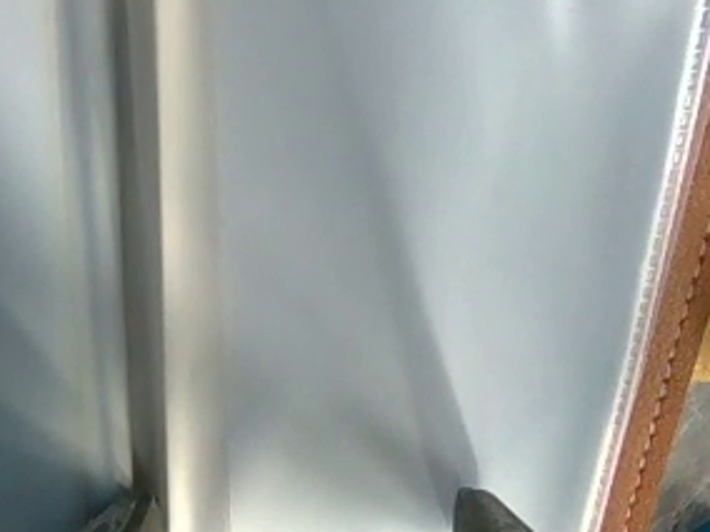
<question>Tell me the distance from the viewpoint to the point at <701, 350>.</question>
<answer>5.9 in</answer>
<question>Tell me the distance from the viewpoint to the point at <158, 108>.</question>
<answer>4.6 in</answer>
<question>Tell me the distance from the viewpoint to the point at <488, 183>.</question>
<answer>4.9 in</answer>
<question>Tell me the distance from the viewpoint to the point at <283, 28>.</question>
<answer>4.5 in</answer>
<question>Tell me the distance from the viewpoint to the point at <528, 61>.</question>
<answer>4.7 in</answer>
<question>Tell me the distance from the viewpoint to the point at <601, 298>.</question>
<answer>5.2 in</answer>
